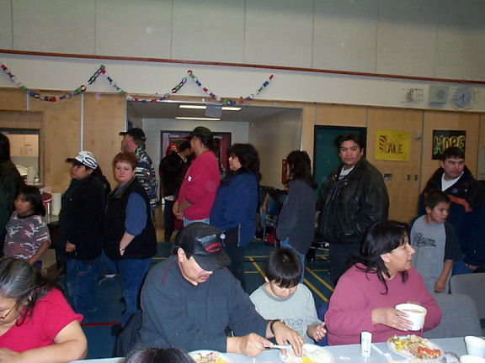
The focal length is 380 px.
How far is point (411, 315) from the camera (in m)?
1.684
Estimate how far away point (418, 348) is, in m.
1.727
